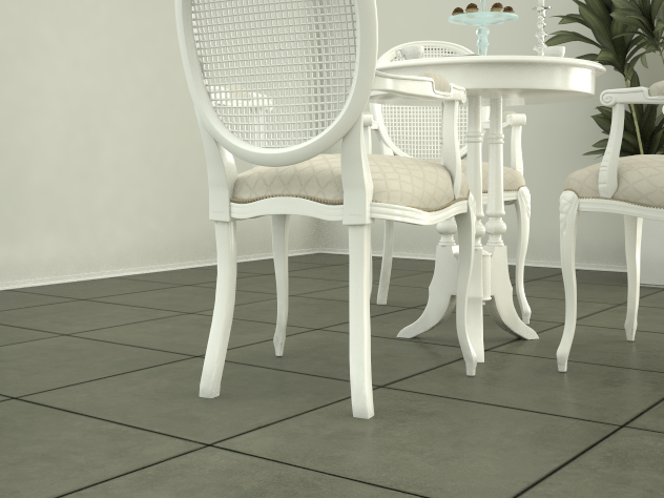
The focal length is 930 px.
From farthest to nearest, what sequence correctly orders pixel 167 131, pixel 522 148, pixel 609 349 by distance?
pixel 522 148 → pixel 167 131 → pixel 609 349

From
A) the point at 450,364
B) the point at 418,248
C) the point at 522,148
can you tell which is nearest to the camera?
the point at 450,364

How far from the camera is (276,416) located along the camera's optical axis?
6.59ft

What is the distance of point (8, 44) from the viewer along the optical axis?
13.4 feet

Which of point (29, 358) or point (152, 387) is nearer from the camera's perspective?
point (152, 387)

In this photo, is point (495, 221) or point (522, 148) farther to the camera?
point (522, 148)

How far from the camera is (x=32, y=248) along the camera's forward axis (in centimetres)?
427

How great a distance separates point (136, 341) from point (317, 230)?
3.31 metres

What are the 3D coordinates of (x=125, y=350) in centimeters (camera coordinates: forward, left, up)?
(273, 61, -30)

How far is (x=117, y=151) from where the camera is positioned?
15.3ft

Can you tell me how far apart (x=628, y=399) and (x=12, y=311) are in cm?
229

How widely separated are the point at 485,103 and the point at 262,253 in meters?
2.87

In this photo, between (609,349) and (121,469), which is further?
(609,349)

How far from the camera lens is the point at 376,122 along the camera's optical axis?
3667 millimetres

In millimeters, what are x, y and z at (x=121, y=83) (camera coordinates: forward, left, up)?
(4656, 1073, 843)

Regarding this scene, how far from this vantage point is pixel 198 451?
175 centimetres

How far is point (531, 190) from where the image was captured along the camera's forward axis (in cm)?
526

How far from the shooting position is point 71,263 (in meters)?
4.46

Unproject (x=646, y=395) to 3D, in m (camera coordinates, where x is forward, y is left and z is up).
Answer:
(2.23, -0.74, -0.34)

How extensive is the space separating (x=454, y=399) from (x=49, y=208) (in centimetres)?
275

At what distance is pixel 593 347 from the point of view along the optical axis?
112 inches

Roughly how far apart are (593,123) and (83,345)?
10.6 ft

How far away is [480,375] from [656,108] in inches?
101
